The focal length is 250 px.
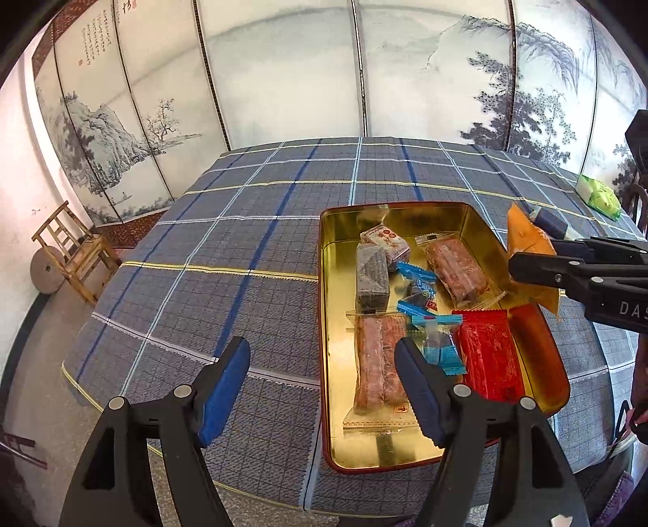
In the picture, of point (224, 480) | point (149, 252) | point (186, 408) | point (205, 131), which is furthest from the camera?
point (205, 131)

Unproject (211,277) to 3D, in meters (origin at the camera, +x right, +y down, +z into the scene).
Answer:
(-0.133, 0.002, 0.277)

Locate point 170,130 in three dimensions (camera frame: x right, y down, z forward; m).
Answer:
(-0.640, -0.613, 0.777)

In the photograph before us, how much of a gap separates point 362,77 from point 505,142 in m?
0.512

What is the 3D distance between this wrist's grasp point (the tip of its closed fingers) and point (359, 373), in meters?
0.059

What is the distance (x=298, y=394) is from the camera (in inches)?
7.02

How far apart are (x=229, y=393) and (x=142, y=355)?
21.0 centimetres

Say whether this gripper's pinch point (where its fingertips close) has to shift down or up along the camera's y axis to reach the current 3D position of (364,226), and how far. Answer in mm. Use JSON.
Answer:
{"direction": "up", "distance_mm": 90}

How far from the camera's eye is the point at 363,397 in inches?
6.02

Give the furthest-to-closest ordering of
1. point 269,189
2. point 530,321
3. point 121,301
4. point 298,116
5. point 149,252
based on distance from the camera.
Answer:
point 298,116 > point 269,189 > point 149,252 > point 121,301 > point 530,321

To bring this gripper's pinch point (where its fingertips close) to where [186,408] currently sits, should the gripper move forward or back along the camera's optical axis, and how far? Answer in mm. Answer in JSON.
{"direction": "back", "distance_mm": 68}

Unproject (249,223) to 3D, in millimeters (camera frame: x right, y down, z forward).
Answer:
(-106, -77, 346)

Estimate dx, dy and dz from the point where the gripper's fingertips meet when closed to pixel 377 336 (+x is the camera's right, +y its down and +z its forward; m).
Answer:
(0.042, 0.011, 0.052)

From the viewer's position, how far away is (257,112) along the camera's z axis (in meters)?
0.685

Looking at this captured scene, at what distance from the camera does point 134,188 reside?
1019 millimetres

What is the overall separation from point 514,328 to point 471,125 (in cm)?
72.7

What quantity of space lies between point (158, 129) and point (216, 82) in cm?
40.0

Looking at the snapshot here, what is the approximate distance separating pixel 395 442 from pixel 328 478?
0.054 meters

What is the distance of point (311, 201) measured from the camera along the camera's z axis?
36.5 cm

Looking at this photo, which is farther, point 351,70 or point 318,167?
point 351,70

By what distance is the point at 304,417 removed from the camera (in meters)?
0.165

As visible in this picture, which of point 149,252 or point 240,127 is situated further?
point 240,127

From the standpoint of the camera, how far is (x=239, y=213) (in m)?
0.369

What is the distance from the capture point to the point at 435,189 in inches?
14.15

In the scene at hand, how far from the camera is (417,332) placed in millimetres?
185

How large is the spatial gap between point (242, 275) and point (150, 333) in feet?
0.429

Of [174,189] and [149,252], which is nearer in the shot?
[149,252]
